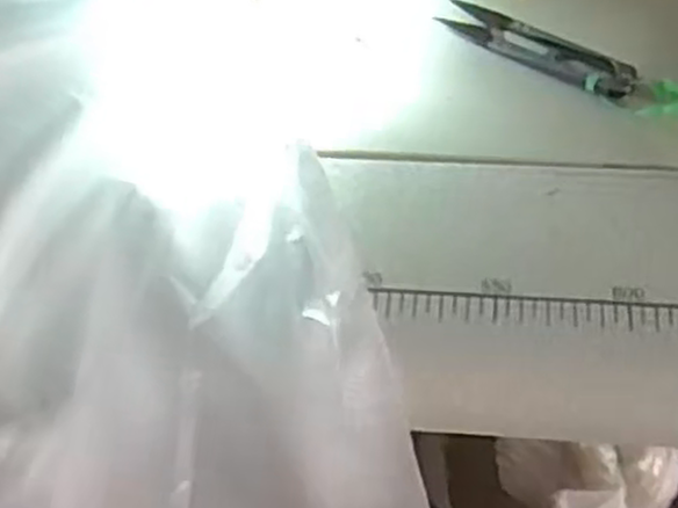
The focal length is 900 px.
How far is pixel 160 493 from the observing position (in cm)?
31.0

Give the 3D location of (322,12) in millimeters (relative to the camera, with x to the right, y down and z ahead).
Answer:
(-8, -115, 427)

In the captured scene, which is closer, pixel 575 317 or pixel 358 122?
pixel 575 317

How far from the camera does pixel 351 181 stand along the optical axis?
14.69 inches

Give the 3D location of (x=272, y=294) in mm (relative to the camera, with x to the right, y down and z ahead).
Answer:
(-24, 15, 333)

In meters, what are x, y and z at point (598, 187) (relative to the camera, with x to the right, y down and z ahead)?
(0.107, -0.027, 0.364)

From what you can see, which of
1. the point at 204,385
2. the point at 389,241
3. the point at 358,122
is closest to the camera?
the point at 204,385

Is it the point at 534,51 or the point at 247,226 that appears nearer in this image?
the point at 247,226

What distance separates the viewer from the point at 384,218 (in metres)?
0.363

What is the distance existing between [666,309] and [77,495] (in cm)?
21.7

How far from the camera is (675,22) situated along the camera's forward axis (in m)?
0.405

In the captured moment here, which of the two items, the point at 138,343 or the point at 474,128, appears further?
the point at 474,128

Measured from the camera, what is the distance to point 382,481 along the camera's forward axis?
324mm

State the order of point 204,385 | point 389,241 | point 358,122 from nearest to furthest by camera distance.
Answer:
point 204,385 < point 389,241 < point 358,122

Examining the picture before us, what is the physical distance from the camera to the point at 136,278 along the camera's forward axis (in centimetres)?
33.8

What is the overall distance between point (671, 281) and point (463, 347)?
0.083 m

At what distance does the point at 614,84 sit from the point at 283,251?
0.543ft

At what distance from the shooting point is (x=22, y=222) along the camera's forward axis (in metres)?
0.333

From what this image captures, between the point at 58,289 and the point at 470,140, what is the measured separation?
17.9cm

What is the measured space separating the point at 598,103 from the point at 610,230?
0.218ft

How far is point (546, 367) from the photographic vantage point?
0.329 meters

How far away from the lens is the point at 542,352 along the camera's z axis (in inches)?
12.98

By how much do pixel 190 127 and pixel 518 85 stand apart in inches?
5.67
